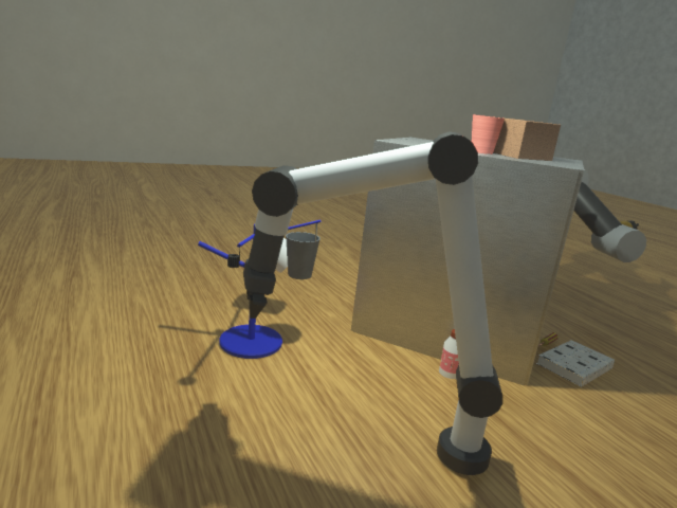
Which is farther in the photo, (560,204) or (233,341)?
(233,341)

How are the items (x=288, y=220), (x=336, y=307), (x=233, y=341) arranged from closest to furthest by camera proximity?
1. (x=288, y=220)
2. (x=233, y=341)
3. (x=336, y=307)

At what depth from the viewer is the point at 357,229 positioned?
2.34 metres

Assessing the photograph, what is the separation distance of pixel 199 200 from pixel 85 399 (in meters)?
1.76

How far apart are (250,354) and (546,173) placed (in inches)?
30.22

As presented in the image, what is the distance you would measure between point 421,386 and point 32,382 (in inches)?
31.97

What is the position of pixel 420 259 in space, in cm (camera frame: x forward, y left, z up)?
(116.7, -20.1, -1.4)

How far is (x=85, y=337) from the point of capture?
113.4 cm

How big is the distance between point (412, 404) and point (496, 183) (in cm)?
51.4

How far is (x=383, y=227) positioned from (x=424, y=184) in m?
0.15

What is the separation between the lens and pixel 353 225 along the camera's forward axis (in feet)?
7.85

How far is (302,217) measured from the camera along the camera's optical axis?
8.024 ft

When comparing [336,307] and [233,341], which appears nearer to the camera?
[233,341]

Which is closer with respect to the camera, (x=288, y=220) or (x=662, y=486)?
(x=288, y=220)

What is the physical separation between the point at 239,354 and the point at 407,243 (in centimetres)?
48.1

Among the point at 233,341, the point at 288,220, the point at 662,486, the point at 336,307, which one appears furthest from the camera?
the point at 336,307

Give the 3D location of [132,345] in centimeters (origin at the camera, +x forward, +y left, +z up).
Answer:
(112.0, 48.4, -21.5)

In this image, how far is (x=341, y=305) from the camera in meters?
1.46

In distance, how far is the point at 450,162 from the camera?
689 millimetres

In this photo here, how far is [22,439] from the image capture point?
0.80 metres

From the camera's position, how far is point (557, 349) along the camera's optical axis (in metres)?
1.27

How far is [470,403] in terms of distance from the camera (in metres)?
0.80

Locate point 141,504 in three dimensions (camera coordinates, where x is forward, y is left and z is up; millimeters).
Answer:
(707, 293, -372)
